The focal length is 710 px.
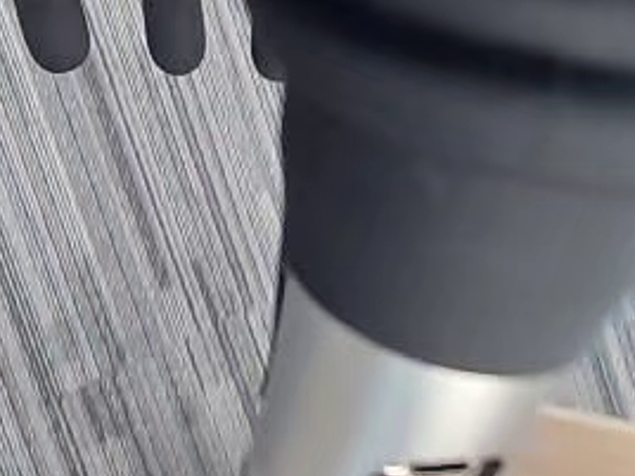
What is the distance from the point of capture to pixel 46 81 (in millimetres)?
564

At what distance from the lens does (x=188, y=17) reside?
155 mm

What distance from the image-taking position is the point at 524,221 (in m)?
0.042

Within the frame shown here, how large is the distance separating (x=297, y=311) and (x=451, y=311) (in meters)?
0.014

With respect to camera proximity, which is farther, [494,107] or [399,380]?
[399,380]

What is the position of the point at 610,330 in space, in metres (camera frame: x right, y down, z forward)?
(0.356, 0.110, 0.932)

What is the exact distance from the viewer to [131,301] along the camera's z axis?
1.983 ft

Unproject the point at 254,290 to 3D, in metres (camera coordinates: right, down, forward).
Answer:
(-0.059, 0.047, 0.671)

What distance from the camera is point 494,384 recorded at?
0.060 metres

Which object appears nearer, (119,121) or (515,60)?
(515,60)

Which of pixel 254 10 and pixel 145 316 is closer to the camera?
pixel 254 10

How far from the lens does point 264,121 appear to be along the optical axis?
0.679 m

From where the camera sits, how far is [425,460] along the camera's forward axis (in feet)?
0.210

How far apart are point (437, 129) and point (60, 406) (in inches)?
23.27

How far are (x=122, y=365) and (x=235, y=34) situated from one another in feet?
1.045

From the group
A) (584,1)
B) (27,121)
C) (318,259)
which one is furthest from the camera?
(27,121)

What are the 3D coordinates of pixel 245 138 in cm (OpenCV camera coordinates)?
(-6.8, -9.5, 66.7)

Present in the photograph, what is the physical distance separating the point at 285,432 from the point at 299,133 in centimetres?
2.8

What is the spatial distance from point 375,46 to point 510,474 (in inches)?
30.04

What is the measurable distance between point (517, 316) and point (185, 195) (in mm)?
597

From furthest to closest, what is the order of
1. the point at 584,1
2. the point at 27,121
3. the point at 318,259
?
the point at 27,121 > the point at 318,259 > the point at 584,1

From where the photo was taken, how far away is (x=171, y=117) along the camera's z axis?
62.6cm

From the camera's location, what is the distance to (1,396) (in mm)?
547
